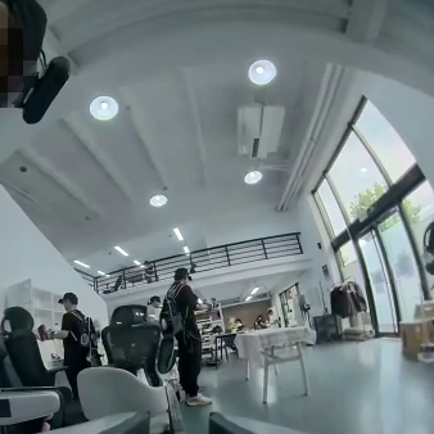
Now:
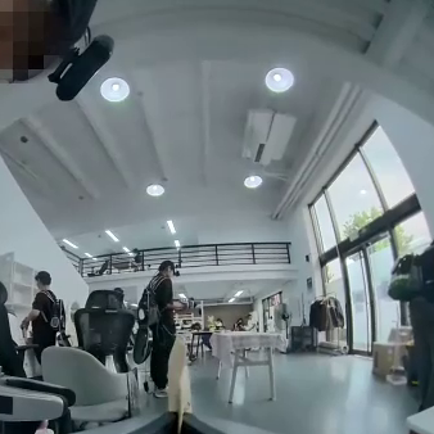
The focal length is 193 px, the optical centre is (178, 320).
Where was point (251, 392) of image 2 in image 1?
[282, 389]
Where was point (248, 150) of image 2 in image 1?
[243, 147]
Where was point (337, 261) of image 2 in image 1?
[349, 244]
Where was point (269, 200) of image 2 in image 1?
[271, 193]
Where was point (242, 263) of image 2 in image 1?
[254, 260]
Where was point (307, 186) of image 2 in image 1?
[307, 173]
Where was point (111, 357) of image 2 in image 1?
[141, 371]
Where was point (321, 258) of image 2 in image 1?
[333, 243]
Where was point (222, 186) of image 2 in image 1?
[224, 187]
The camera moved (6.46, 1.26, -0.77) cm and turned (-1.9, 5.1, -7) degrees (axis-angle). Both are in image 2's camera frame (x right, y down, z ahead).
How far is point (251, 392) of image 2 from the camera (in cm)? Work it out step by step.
Same point in image 1: (282, 389)
Lens distortion: too large to triangulate
Depth by eye ≈ 222.4 cm
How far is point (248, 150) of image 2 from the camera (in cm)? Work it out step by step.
Same point in image 1: (243, 147)
Lens distortion: too large to triangulate
Depth by eye ≈ 363.8 cm
